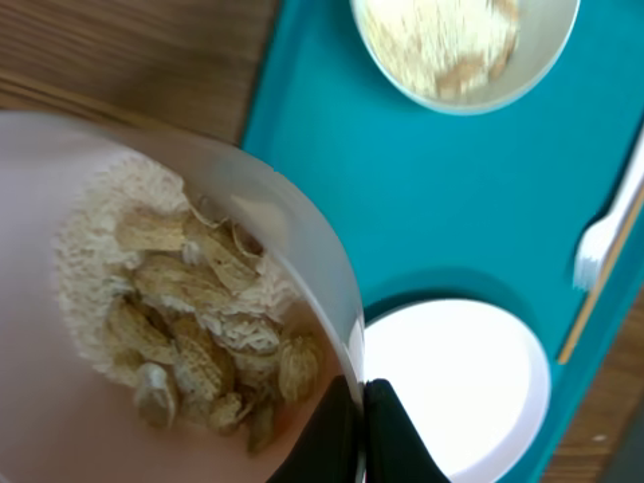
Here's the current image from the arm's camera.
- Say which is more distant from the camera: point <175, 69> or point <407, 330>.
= point <407, 330>
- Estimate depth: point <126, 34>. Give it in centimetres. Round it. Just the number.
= 24
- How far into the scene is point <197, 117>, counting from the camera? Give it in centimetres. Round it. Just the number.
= 25
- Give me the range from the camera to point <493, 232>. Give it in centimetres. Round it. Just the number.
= 29
